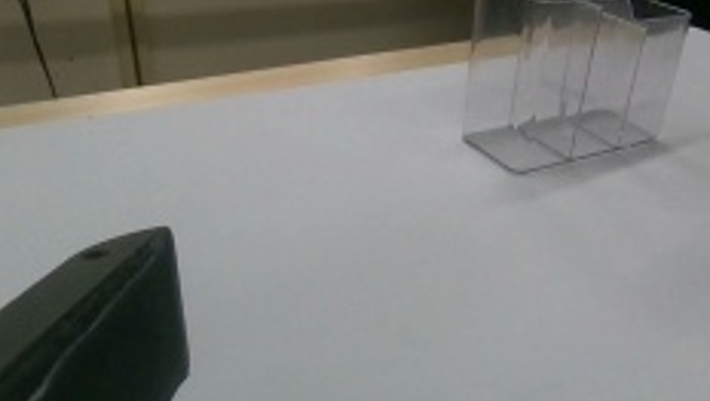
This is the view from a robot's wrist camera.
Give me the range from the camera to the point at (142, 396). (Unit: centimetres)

8.2 cm

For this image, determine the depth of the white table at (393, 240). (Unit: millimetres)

318 mm

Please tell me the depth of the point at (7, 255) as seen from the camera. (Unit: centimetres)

30.4 cm

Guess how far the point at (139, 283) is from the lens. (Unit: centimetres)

8.0 cm

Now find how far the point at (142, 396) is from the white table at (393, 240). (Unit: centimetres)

24.0 cm

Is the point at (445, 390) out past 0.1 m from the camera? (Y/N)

Y

